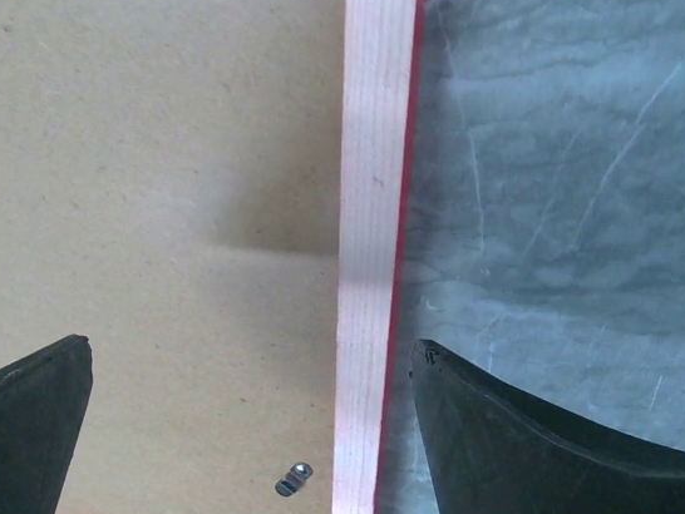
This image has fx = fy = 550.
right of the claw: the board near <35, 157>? No.
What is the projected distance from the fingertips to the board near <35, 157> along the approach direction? 8.3 centimetres more.
